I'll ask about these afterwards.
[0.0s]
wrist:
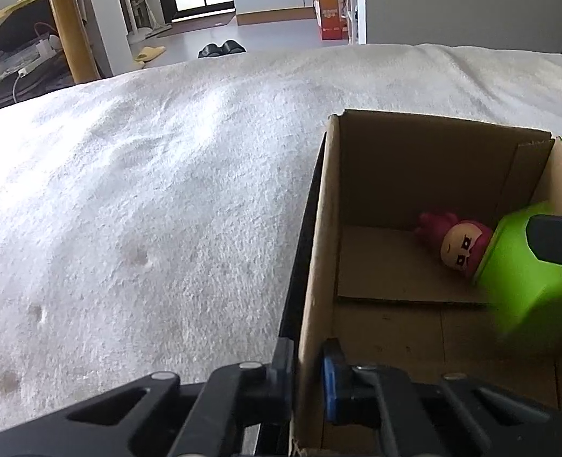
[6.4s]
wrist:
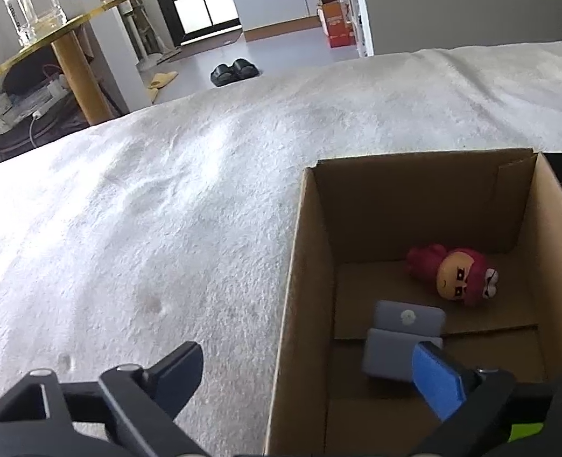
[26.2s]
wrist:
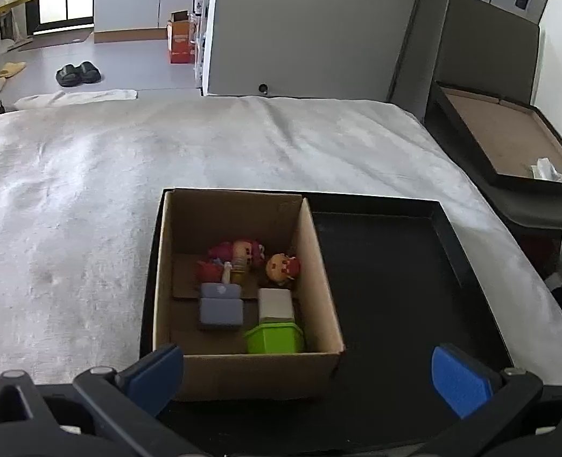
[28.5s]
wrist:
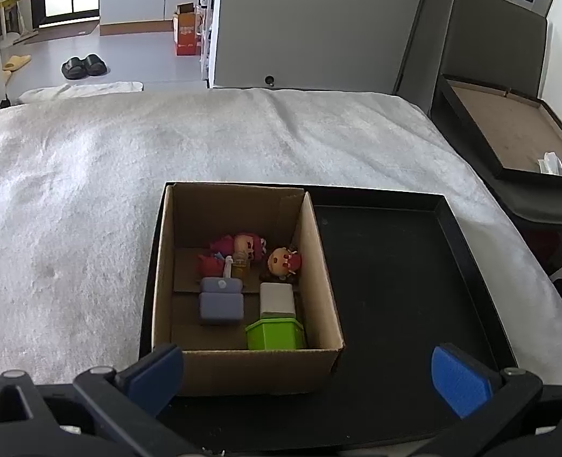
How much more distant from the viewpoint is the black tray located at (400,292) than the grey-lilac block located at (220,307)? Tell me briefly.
It's 8.9 cm farther away.
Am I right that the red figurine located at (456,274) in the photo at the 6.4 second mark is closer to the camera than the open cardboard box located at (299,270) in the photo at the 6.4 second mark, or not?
no
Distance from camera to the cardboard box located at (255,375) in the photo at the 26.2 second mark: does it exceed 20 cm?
yes
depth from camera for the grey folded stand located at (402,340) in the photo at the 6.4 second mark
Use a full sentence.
The grey folded stand located at (402,340) in the photo at the 6.4 second mark sits about 19.0 cm away.
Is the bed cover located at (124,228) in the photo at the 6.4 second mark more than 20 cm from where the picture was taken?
yes
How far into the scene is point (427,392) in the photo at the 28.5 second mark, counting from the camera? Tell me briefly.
Estimated at 35.2 cm.
